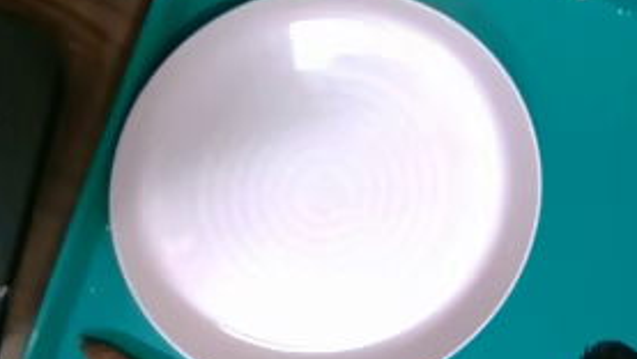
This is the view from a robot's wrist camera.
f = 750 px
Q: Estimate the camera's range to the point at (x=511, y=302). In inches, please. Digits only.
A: 14.7
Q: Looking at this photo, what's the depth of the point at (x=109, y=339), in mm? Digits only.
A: 350
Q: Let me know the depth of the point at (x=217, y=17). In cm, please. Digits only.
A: 31.3
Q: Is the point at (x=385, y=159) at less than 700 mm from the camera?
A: Yep.
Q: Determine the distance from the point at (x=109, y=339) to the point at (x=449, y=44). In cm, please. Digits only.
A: 20.4
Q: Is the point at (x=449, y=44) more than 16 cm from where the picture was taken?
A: Yep.
